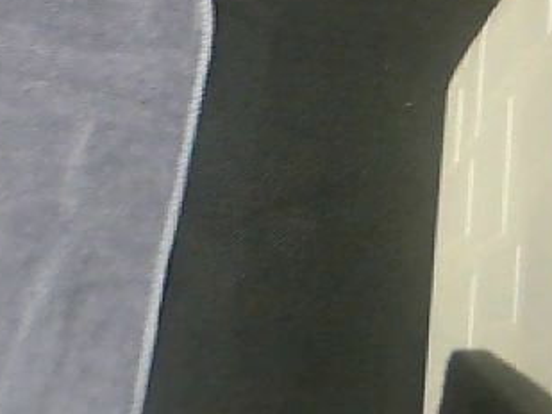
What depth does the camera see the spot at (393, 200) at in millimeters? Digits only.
443
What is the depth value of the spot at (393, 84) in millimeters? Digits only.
451
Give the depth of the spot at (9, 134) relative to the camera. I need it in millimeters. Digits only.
428
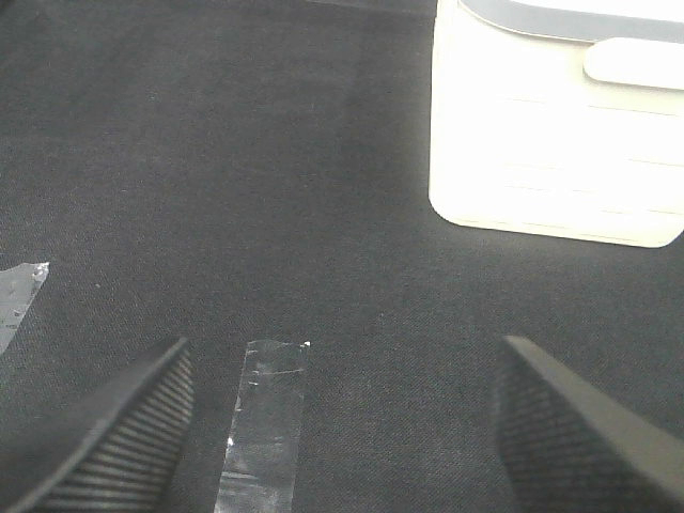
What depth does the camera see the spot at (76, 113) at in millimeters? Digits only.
531
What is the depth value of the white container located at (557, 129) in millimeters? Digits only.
366
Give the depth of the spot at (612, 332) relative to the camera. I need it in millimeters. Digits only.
403
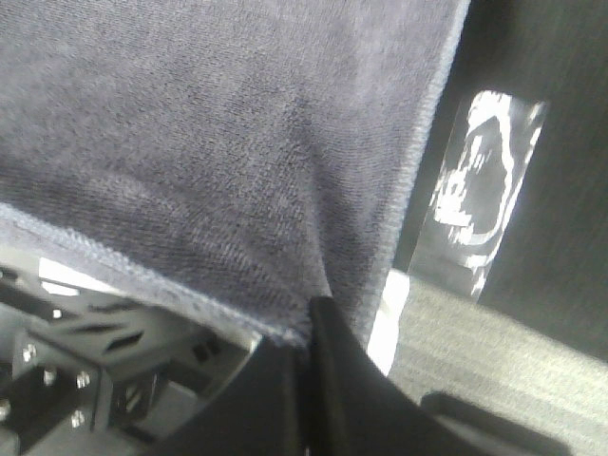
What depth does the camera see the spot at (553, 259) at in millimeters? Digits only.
279
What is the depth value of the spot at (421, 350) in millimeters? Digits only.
1067
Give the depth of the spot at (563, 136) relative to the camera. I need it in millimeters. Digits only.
260
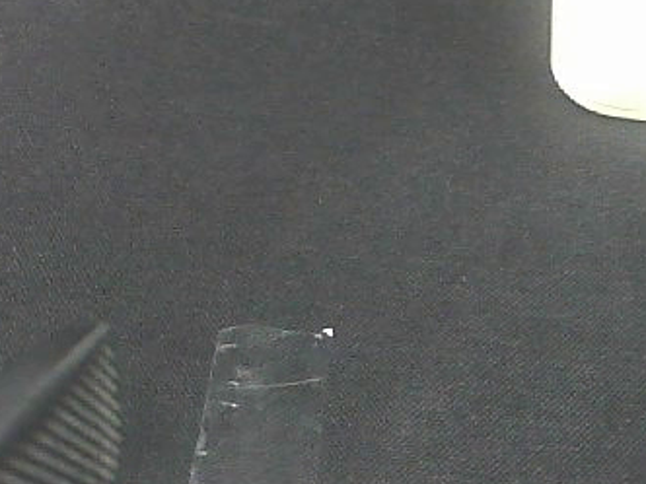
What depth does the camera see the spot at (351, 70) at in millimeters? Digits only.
467
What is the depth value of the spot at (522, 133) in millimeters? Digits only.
445
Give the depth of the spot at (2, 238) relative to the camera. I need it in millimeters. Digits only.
419
